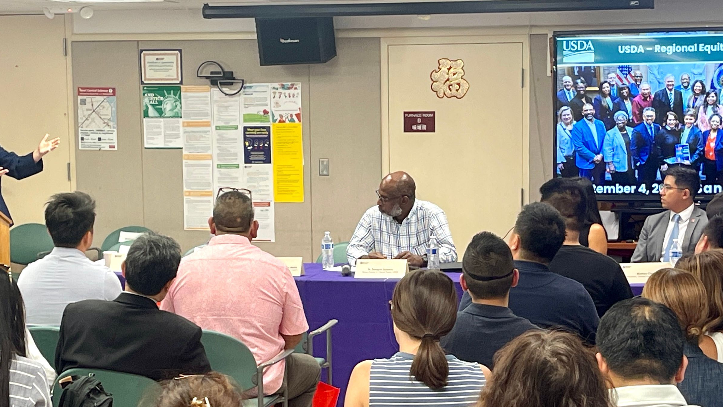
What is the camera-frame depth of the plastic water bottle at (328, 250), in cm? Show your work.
Edges: (326, 230), (327, 270)
True span across the line of sight ≈ 22.9 cm
Span in the image = √((327 - 326)² + (270 - 230)²) = 40 px
Focal length ≈ 1010 px
Depth = focal length · true span / span in the image = 1010 · 22.9 / 40 = 578.2 cm
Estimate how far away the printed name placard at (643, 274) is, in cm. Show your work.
Edges: (621, 268), (673, 266)
True span across the line of sight ≈ 27.0 cm
Span in the image = √((673 - 621)² + (268 - 266)²) = 52 px
Depth = focal length · true span / span in the image = 1010 · 27.0 / 52 = 524.4 cm
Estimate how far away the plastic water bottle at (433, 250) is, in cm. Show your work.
Edges: (434, 235), (433, 269)
True span across the line of sight ≈ 19.5 cm
Span in the image = √((434 - 433)² + (269 - 235)²) = 34 px
Depth = focal length · true span / span in the image = 1010 · 19.5 / 34 = 579.3 cm
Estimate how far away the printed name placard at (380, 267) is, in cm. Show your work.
Edges: (354, 268), (408, 269)
True span across the line of sight ≈ 29.2 cm
Span in the image = √((408 - 354)² + (269 - 268)²) = 54 px
Depth = focal length · true span / span in the image = 1010 · 29.2 / 54 = 546.1 cm
